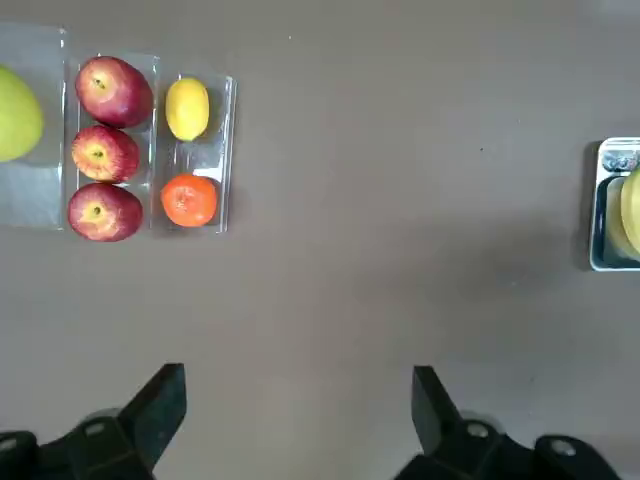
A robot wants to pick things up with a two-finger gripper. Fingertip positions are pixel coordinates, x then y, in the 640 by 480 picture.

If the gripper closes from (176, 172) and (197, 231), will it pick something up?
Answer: Yes

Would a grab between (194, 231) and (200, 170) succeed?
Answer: Yes

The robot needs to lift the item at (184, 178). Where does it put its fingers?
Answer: [[187, 168], [194, 231]]

